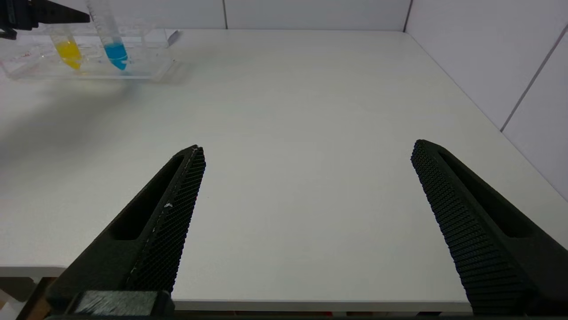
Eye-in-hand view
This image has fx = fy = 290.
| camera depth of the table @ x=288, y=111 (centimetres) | 43.6 |
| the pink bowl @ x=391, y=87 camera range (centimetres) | not in the image |
